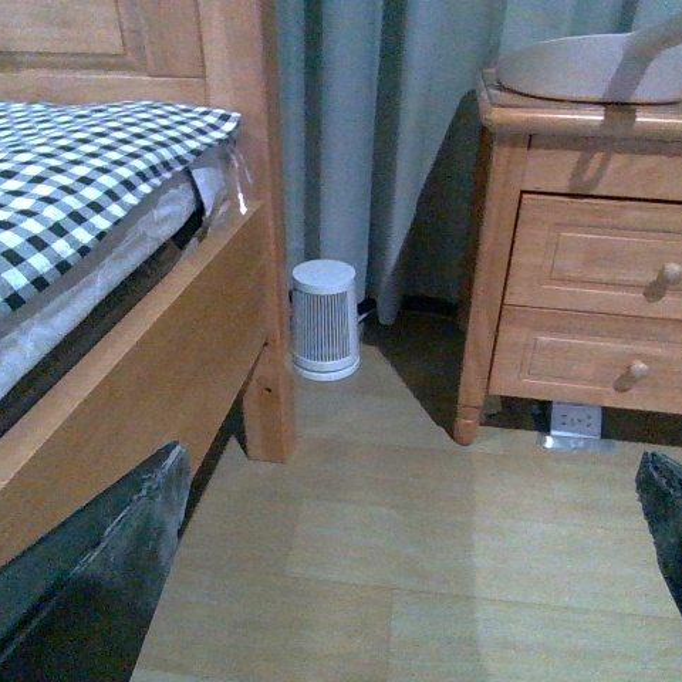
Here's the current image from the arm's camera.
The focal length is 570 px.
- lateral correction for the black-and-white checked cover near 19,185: Left.
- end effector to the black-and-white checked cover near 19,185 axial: 24.6 cm.
